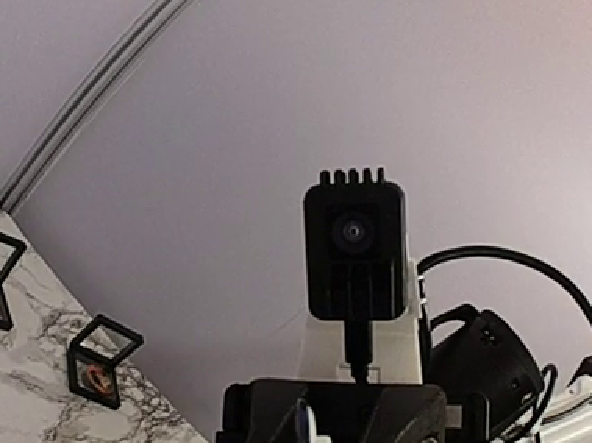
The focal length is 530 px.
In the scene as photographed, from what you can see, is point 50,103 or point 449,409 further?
point 50,103

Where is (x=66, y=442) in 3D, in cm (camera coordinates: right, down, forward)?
(-23.9, 22.4, 47.6)

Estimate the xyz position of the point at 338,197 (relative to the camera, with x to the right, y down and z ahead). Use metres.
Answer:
(0.015, -0.008, 0.183)

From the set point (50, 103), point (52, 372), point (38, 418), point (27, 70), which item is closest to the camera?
point (38, 418)

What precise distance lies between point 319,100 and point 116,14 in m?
0.32

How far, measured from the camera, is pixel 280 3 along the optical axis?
722mm

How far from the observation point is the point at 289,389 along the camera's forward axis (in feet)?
0.55

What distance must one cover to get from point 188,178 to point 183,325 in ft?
0.69

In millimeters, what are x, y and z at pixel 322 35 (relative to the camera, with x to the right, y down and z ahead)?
(36, -263, 711)

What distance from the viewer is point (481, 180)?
673mm

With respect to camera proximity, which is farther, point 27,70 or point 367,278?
point 27,70

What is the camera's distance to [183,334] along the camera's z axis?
28.93 inches

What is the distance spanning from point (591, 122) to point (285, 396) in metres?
0.67

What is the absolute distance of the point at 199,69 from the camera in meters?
0.74

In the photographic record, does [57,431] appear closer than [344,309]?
No

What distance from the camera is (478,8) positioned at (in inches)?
26.59

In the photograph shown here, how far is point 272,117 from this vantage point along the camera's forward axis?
28.36 inches

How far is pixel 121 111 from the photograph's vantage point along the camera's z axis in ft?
2.49

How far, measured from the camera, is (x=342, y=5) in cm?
70.7

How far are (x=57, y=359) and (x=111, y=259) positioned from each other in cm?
21.3

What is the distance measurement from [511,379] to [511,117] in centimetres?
51.7

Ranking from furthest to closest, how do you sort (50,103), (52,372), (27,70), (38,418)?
(50,103) → (27,70) → (52,372) → (38,418)

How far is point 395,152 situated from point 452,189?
0.09 metres
